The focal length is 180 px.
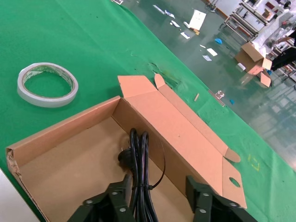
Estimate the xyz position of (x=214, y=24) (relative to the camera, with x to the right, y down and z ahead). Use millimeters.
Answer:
(1945, -2599, 5314)

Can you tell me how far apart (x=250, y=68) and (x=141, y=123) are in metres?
4.16

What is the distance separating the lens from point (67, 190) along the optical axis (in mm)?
229

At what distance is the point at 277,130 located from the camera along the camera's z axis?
9.775ft

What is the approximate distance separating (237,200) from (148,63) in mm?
406

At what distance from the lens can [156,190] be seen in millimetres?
293

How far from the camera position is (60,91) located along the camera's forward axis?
31.7cm

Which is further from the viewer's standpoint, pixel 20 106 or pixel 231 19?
pixel 231 19

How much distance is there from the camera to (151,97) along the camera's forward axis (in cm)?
40.2

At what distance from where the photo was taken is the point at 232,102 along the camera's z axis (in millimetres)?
2686

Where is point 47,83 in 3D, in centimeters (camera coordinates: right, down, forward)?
(-17.7, -5.1, 31.5)

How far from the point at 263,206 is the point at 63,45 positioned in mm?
569

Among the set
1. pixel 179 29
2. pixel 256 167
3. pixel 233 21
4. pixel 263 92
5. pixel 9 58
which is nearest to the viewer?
pixel 9 58

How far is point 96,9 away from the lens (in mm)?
587

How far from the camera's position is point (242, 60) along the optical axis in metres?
3.88

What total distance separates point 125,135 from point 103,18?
16.93 inches

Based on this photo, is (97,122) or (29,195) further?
(97,122)
